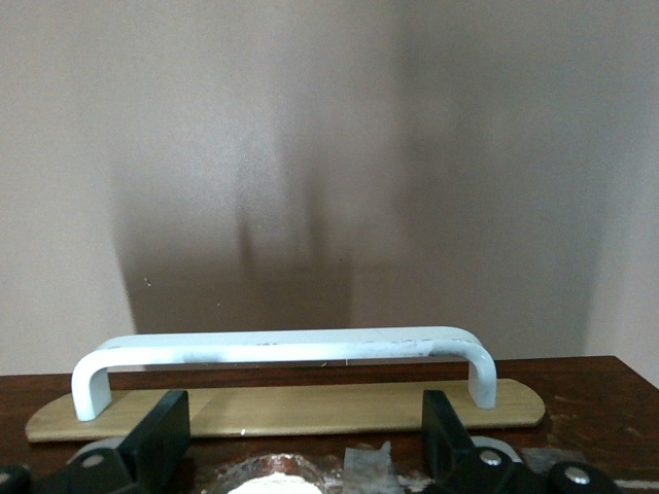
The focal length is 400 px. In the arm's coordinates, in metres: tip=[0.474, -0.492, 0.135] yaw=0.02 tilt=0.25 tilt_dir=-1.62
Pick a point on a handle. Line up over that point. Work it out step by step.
Handle: pixel (278, 348)
Where the gripper would land: (307, 402)
Error right in the image ≈ -0.010 m
Error up in the image ≈ 0.027 m
Image right, in the arm's axes = (cos(yaw), sin(yaw)) = (cos(0.02), sin(0.02)) = (1.000, 0.020)
Image up, in the arm's axes = (-sin(yaw), cos(yaw)) = (-0.020, 1.000)
Move = error right × image right + error up × image up = -0.010 × (1.000, 0.020) + 0.027 × (-0.020, 1.000) = (-0.011, 0.027) m
New position = tip + move = (0.474, -0.492) + (-0.011, 0.027) = (0.463, -0.465) m
Length of the move = √((-0.011)² + 0.027²) = 0.029 m
Already lined up (within 0.02 m)? 0.029 ≥ 0.02, so no
